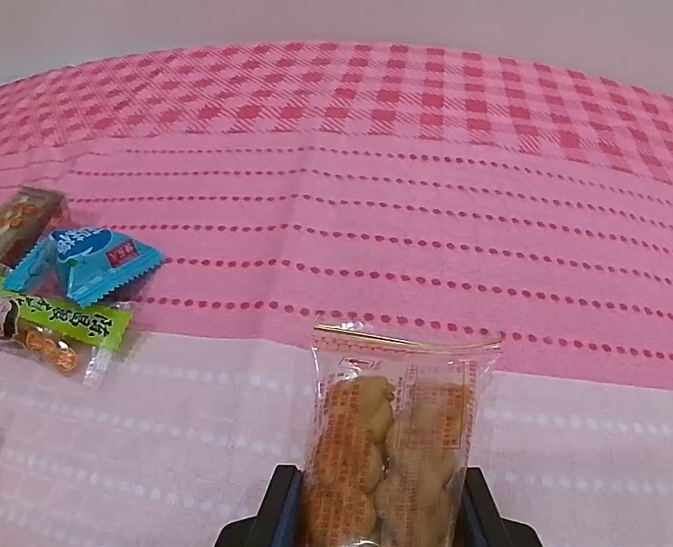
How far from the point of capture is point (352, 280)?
173 millimetres

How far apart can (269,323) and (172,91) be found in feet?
0.735

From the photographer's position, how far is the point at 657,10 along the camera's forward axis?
0.265m

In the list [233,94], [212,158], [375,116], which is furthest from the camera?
[233,94]

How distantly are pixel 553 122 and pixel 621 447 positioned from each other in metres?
0.198

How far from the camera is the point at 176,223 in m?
0.203

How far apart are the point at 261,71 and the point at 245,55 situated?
0.132 feet

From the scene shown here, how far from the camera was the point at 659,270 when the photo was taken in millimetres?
172

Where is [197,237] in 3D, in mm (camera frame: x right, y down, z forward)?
(-56, -16, 195)

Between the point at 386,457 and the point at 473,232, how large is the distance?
109 millimetres

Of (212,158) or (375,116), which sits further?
(375,116)

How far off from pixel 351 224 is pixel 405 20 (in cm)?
22.0

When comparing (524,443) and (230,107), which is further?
(230,107)

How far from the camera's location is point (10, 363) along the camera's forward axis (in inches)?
6.16

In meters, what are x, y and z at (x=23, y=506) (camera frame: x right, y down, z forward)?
(-0.099, 0.066, 0.118)

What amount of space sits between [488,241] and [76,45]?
0.422 meters

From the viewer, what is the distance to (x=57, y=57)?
39.7 centimetres

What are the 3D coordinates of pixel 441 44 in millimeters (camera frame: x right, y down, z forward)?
(73, -173, 334)

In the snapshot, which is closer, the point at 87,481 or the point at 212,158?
the point at 87,481

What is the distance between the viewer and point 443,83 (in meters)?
0.289

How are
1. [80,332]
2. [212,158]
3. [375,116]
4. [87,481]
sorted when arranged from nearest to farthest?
[87,481], [80,332], [212,158], [375,116]

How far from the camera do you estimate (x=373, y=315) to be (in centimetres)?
16.1

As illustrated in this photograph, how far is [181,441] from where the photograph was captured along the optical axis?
5.21 inches
